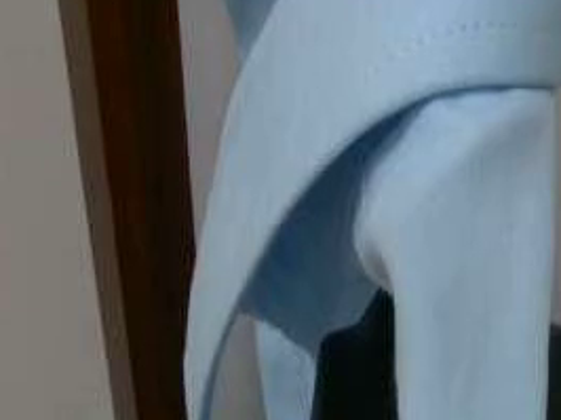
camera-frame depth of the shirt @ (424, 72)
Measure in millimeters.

Approximately 98 mm

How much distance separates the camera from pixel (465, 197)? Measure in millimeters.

Approximately 94 mm

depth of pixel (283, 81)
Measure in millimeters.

Approximately 119 mm

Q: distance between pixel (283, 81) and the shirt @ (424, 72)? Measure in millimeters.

Approximately 29 mm

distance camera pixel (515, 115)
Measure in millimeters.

Approximately 95 mm

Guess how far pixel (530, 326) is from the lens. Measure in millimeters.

Approximately 92 mm

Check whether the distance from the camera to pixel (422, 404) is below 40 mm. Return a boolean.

False

